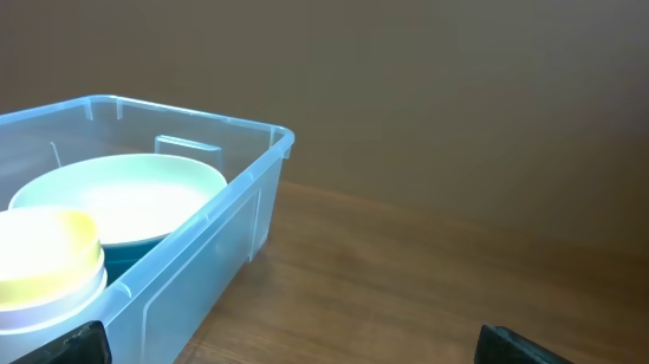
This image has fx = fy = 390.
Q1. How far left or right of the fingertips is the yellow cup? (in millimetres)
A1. I'd say 153 millimetres to the left.

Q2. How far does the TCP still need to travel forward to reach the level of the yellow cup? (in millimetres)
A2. About 99 millimetres along the axis.

